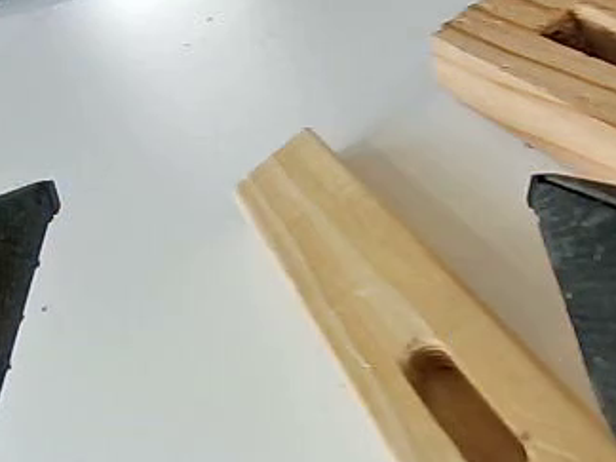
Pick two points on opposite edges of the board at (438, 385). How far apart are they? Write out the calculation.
True size ≈ 3.4 cm
Edge pixels: (378, 425), (511, 337)
Size in the image = √((511 - 378)² + (425 - 337)²) = 159 px
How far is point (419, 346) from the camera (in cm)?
12.9
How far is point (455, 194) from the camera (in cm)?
18.1
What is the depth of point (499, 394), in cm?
11.5
